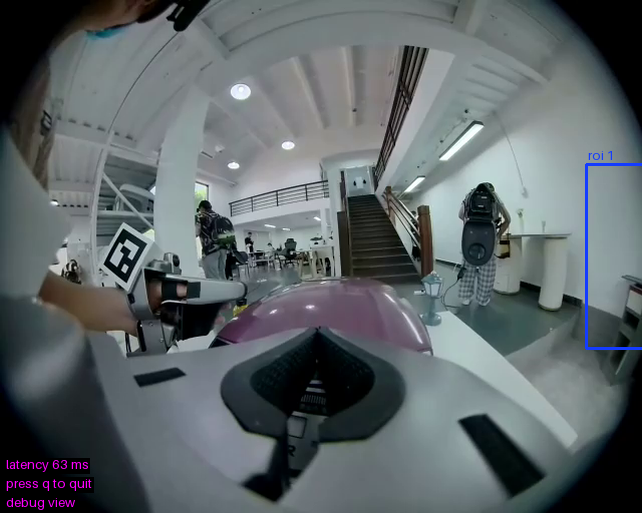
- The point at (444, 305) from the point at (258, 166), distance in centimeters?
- Approximately 889 centimeters.
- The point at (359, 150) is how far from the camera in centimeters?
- Approximately 591 centimeters.
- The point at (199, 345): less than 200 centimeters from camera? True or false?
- True.
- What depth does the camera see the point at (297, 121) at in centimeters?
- Approximately 525 centimeters.
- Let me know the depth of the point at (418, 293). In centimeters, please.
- Approximately 187 centimeters.
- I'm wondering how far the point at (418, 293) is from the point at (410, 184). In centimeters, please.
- Approximately 313 centimeters.
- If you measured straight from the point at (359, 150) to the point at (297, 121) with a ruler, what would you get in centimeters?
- Approximately 302 centimeters.
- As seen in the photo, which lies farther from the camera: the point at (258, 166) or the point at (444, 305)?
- The point at (258, 166).
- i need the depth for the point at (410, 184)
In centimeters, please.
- Approximately 355 centimeters.
